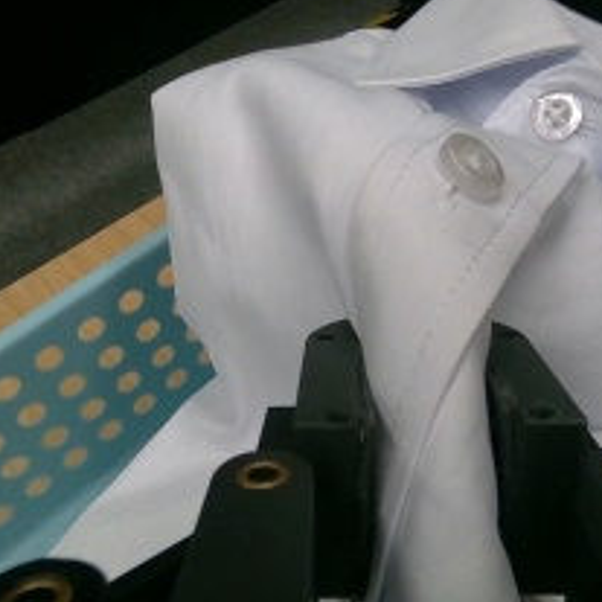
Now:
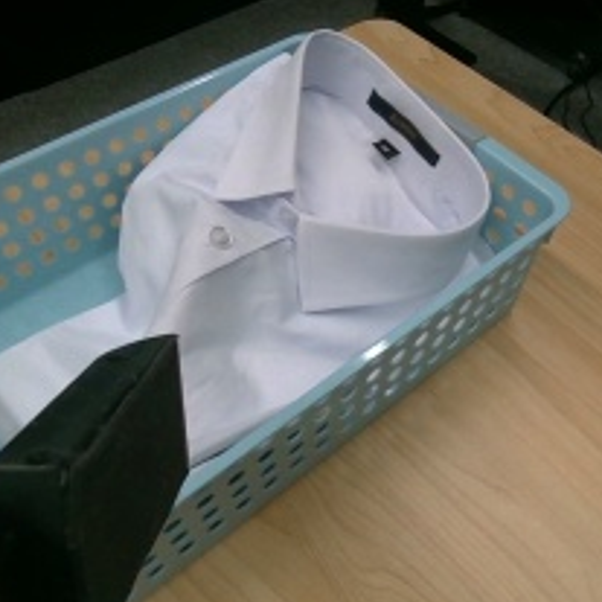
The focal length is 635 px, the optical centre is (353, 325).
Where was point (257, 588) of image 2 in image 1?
out of view
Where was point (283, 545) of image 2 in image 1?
out of view
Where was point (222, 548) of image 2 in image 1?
out of view
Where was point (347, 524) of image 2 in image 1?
out of view
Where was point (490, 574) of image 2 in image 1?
out of view
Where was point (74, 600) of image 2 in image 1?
on the gripper
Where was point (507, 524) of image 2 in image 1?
out of view
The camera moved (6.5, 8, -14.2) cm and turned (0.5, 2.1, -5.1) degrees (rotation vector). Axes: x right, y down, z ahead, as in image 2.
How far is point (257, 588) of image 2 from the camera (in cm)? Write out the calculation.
In image 1: out of view, so can't triangulate
Depth by eye: about 28.1 cm
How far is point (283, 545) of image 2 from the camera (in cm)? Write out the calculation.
In image 1: out of view, so can't triangulate
Depth by eye: about 29.3 cm
